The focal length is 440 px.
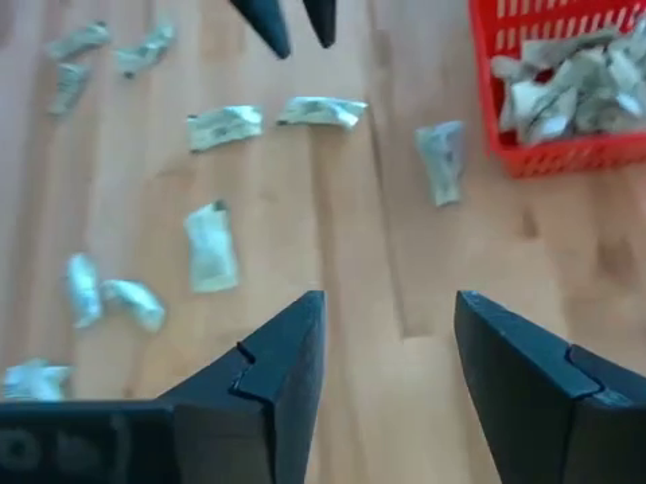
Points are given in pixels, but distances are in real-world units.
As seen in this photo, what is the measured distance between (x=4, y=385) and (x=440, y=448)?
29.6cm

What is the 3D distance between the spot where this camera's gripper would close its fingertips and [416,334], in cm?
14.4

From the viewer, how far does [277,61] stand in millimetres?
335

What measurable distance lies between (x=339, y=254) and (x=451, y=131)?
0.342 feet

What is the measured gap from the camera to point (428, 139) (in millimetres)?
273

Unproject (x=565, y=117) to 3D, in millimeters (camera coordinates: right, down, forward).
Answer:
(124, -63, 213)

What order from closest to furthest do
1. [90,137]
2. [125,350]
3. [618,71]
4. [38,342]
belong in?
[618,71] → [125,350] → [38,342] → [90,137]

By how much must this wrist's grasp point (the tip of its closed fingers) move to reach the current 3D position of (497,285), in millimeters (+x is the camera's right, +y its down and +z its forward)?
(78, 6, 130)

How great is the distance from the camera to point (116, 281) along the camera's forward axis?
12.01 inches

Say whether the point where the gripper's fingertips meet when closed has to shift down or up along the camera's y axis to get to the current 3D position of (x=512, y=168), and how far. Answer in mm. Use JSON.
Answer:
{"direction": "up", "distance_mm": 58}

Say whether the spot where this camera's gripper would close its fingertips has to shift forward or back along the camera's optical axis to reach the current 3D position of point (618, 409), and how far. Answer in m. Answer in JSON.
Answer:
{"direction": "back", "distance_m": 0.056}

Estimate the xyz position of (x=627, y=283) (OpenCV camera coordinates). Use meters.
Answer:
(0.161, 0.022, 0.217)

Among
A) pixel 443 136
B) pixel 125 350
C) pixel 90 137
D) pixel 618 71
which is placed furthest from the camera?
pixel 90 137

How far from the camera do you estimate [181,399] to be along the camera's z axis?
0.191ft

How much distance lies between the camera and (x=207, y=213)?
0.30 m

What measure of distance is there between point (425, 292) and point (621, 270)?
104mm

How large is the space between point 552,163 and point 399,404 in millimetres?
152

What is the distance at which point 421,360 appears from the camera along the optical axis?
239mm

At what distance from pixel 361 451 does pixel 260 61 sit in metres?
0.28

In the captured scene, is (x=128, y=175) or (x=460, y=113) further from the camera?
(x=128, y=175)

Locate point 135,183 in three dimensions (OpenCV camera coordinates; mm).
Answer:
(-140, -44, 341)

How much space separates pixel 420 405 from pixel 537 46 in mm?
225

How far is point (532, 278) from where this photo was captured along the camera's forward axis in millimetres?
233

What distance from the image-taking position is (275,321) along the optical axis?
8.7 centimetres

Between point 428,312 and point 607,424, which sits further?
point 428,312

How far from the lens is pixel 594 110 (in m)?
0.22

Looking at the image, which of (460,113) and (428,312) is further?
(460,113)
